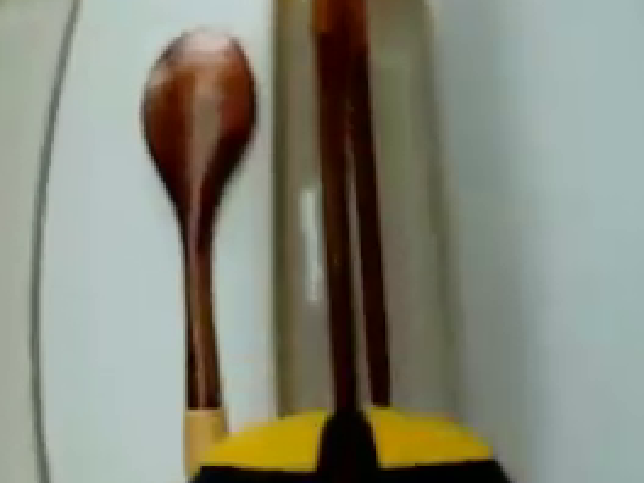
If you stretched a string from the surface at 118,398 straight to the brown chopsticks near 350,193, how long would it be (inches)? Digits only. 3.9
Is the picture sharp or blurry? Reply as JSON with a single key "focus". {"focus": "blurry"}
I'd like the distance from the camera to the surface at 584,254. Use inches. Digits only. 6.1
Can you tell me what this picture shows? A glossy wooden spoon lies on a pale surface beside a pair of dark wooden sticks resting in a long, light-coloured holder, with a yellow and black gripper at the bottom edge.
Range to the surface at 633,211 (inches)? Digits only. 6.2
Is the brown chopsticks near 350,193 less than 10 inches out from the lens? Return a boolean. true
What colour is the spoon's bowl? Reddish brown
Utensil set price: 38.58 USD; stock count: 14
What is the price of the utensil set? The utensil set costs 38.58 USD.
